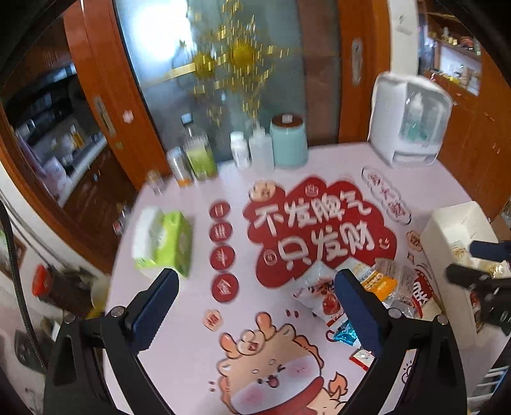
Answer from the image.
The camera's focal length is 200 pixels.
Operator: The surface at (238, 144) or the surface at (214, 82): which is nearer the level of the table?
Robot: the surface at (238, 144)
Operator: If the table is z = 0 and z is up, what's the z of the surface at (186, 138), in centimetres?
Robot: approximately 14.9 cm
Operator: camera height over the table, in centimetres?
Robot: approximately 34.7 cm
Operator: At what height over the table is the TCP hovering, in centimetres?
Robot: approximately 22.6 cm
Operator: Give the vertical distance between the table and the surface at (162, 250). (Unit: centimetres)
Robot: approximately 6.9 cm
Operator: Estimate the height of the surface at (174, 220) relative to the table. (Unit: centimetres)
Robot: approximately 6.7 cm
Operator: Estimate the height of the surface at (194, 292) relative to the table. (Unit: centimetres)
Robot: approximately 0.0 cm
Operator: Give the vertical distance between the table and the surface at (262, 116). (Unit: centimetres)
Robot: approximately 12.5 cm
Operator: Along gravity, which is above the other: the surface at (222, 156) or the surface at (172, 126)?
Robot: the surface at (172, 126)
